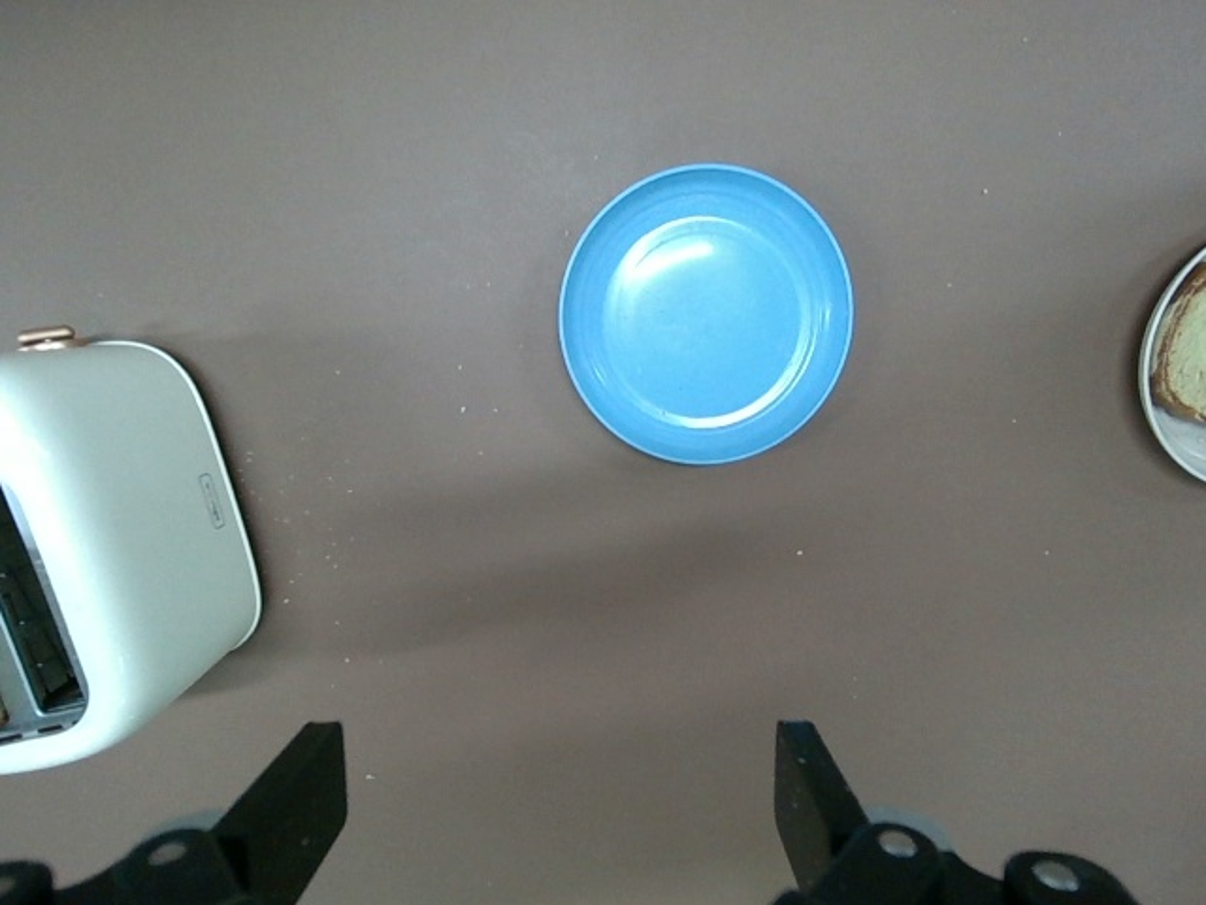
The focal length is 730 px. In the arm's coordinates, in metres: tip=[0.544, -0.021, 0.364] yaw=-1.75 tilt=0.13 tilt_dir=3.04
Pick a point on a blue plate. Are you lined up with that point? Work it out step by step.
Blue plate: pixel (709, 300)
Where the gripper would land: (588, 434)
Gap right in the picture: about 0.086 m
Gap up in the picture: about 0.092 m
Picture right, in the arm's axes = (cos(yaw), sin(yaw)) = (cos(-1.75), sin(-1.75)) = (-0.178, -0.984)
Picture up, in the arm's axes = (-sin(yaw), cos(yaw)) = (0.984, -0.178)
Move = gap right * picture right + gap up * picture up = 0.086 * (-0.178, -0.984) + 0.092 * (0.984, -0.178) = (0.075, -0.101) m
New position = tip + move = (0.544, -0.021) + (0.075, -0.101) = (0.619, -0.122) m
Length of the move = sqrt(0.075^2 + (-0.101)^2) = 0.126 m
Lined up (within 0.02 m)? 0.126 >= 0.02, so no
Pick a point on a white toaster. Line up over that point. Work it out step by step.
White toaster: pixel (127, 566)
Where the gripper would land: (588, 434)
Gap right in the picture: about -0.248 m
Gap up in the picture: about -0.039 m
Picture right, in the arm's axes = (cos(yaw), sin(yaw)) = (cos(-1.75), sin(-1.75)) = (-0.178, -0.984)
Picture up, in the arm's axes = (-sin(yaw), cos(yaw)) = (0.984, -0.178)
Move = gap right * picture right + gap up * picture up = -0.248 * (-0.178, -0.984) + (-0.039) * (0.984, -0.178) = (0.006, 0.251) m
New position = tip + move = (0.544, -0.021) + (0.006, 0.251) = (0.550, 0.230) m
Length of the move = sqrt(0.006^2 + 0.251^2) = 0.251 m
Lined up before moving (within 0.02 m)? 0.251 >= 0.02, so no
